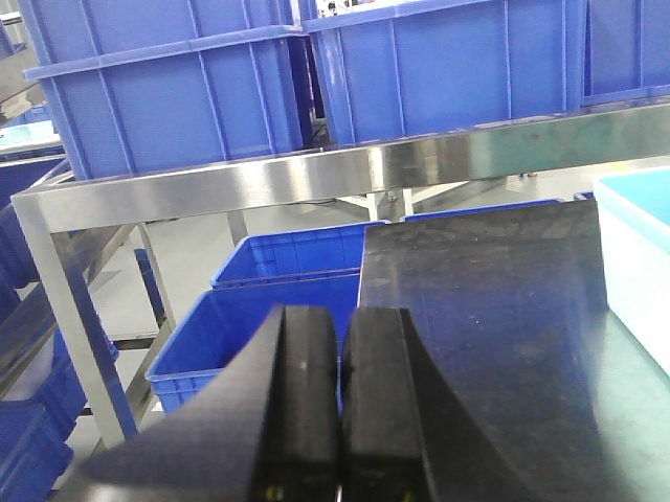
Input: Of the spot at pixel x=170, y=72 and the spot at pixel x=229, y=270, which lies nearer to the camera?
A) the spot at pixel x=229, y=270
B) the spot at pixel x=170, y=72
Output: B
Input: Of the spot at pixel x=227, y=373 and the spot at pixel x=310, y=72, which lies nearer to the camera?
A) the spot at pixel x=227, y=373
B) the spot at pixel x=310, y=72
Output: A
Input: Of the spot at pixel x=383, y=76 and the spot at pixel x=67, y=373, which lies nearer to the camera?
A) the spot at pixel x=67, y=373
B) the spot at pixel x=383, y=76
Output: B
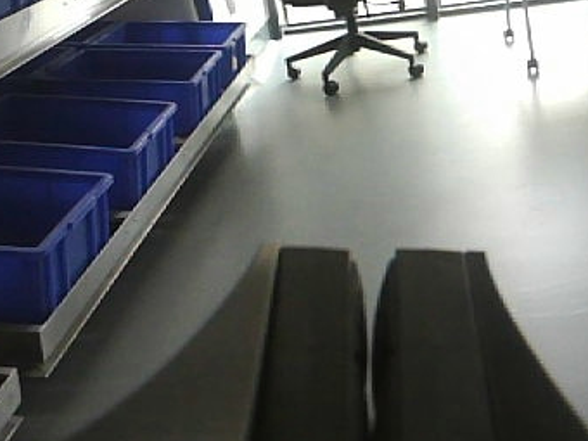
Input: Of the spot at pixel x=173, y=433 and the spot at pixel x=322, y=146, which lies nearer to the camera?
A) the spot at pixel x=322, y=146
B) the spot at pixel x=173, y=433
Output: B
Input: Of the spot at pixel x=127, y=182 and the spot at pixel x=52, y=135, which lies nearer to the camera?
A) the spot at pixel x=52, y=135
B) the spot at pixel x=127, y=182
Output: B
Input: Of the spot at pixel x=433, y=99 and the spot at pixel x=452, y=294, which lies nearer to the camera?
A) the spot at pixel x=433, y=99
B) the spot at pixel x=452, y=294
Output: B
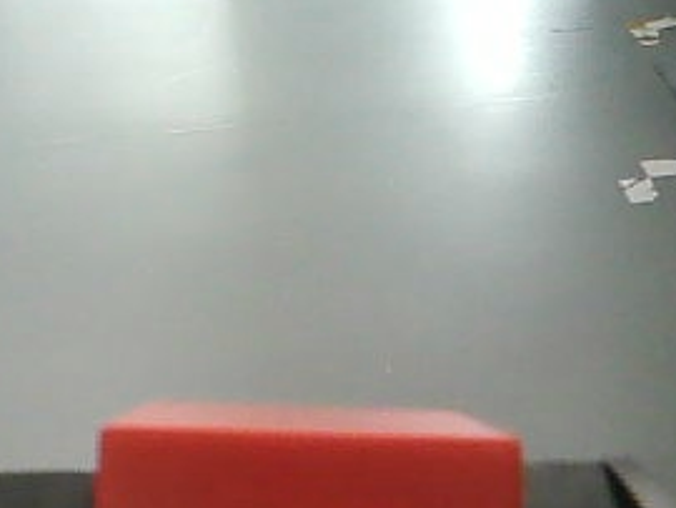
Input: Of the spot at pixel x=38, y=173 and the spot at pixel x=18, y=456, which lies nearer to the camera?
A) the spot at pixel x=38, y=173
B) the spot at pixel x=18, y=456
Output: B
Input: Of the spot at pixel x=18, y=243 and the spot at pixel x=153, y=106, which lies nearer to the camera?
A) the spot at pixel x=18, y=243
B) the spot at pixel x=153, y=106
Output: A
